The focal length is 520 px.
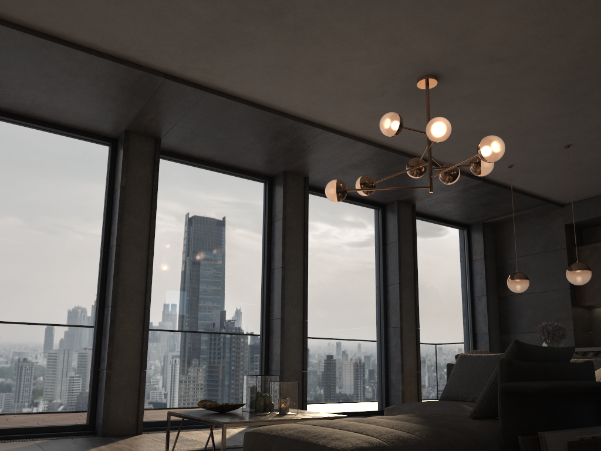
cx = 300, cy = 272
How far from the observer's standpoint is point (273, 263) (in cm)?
628

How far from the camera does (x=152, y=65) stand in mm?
4242

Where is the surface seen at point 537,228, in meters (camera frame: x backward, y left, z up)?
(-7.97, -3.65, 0.69)

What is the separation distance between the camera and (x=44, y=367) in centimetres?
483

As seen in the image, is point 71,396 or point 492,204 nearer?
point 71,396

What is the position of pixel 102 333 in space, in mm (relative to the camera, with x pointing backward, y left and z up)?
(-5114, 1955, -600)

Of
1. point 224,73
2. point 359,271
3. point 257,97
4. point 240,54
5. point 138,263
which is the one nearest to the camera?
point 240,54

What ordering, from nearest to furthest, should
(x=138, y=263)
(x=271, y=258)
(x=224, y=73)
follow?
1. (x=224, y=73)
2. (x=138, y=263)
3. (x=271, y=258)

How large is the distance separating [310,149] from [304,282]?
159cm

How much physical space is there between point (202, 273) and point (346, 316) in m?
2.11

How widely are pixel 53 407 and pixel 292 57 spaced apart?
3.78m

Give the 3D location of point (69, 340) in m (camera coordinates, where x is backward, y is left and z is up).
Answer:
(-4.98, 2.22, -0.65)

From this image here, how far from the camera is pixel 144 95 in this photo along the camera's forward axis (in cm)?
461

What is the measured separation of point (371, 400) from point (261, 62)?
4586mm

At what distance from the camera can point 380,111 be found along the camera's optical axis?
16.3 ft

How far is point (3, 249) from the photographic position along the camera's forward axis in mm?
4778

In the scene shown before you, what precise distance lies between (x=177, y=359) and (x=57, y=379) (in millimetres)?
1181

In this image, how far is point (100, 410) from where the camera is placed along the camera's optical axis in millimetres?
4867

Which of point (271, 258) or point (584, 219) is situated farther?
point (584, 219)

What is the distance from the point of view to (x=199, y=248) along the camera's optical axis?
19.3ft

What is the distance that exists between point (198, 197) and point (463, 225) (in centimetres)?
465

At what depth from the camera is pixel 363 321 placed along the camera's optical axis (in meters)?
7.10
